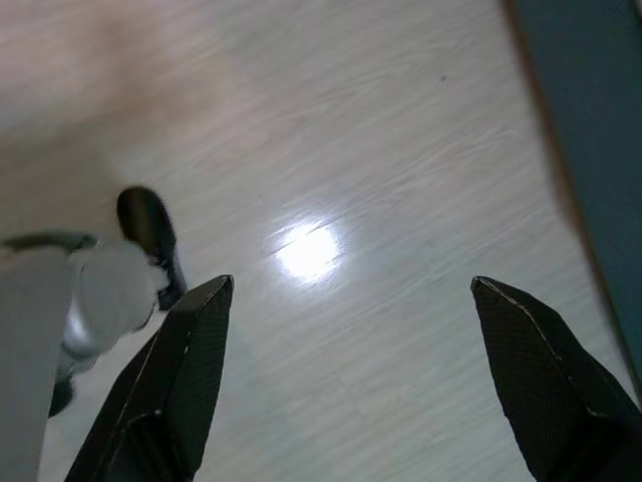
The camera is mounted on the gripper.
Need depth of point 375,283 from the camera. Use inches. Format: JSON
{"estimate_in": 27.5}
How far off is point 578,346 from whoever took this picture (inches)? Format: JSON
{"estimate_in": 3.0}
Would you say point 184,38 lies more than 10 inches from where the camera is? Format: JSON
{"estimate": true}
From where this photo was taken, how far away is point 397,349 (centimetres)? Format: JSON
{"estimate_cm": 72.9}
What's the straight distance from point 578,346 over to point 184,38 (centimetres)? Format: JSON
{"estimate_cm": 65.7}
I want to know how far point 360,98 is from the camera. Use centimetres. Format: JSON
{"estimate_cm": 66.2}
